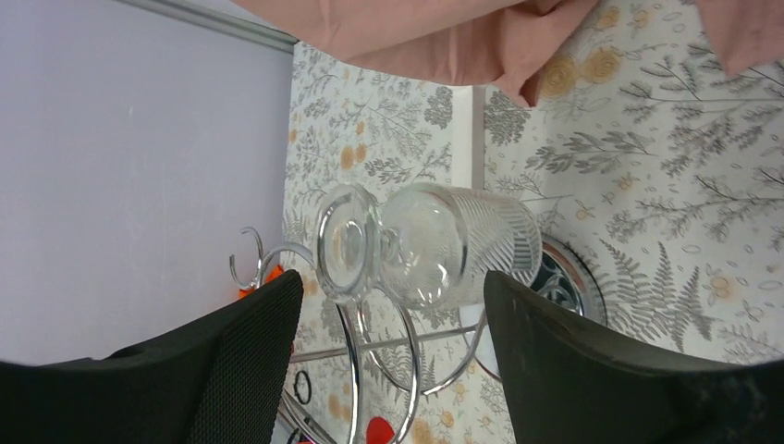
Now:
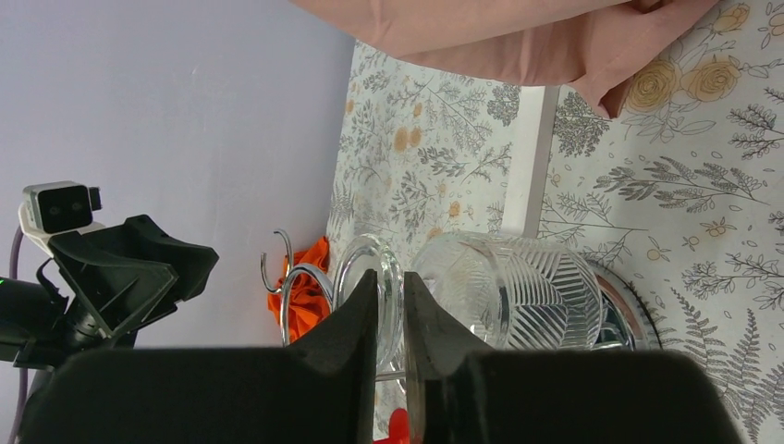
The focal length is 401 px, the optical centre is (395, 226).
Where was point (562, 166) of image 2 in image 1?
[496, 154]
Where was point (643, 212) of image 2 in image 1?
[567, 180]
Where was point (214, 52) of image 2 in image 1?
[151, 91]
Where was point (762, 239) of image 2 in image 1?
[658, 183]
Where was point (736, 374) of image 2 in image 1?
[659, 298]
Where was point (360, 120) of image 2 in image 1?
[304, 147]
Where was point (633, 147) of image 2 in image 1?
[552, 128]
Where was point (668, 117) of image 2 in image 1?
[575, 99]
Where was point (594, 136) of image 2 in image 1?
[519, 125]
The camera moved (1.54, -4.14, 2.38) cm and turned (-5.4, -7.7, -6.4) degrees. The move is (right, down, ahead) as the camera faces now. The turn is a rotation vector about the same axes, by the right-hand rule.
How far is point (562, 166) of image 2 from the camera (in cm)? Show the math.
In image 1: (496, 154)
Lens distortion: small
Corrected for the turn = (496, 154) rotated by (5.4, 7.7, 6.4) degrees = (569, 126)
Disparity in y = 126 - 166 = -40 px
Pixels from centre = 126 - 226 = -100 px
Depth = (focal length * move down - pixels from centre * move ahead) / disparity = (401 * (-4.14) - (-100) * 2.38) / (-40) = (-1660.14 - (-238)) / (-40) = -1422.14 / (-40) = 35.6 cm
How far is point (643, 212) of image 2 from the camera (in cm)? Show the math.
In image 1: (567, 180)
Lens distortion: small
Corrected for the turn = (567, 180) rotated by (5.4, 7.7, 6.4) degrees = (645, 161)
Disparity in y = 161 - 212 = -51 px
Pixels from centre = 161 - 226 = -65 px
Depth = (focal length * move down - pixels from centre * move ahead) / disparity = (401 * (-4.14) - (-65) * 2.38) / (-51) = (-1660.14 - (-154.7)) / (-51) = -1505.44 / (-51) = 29.5 cm
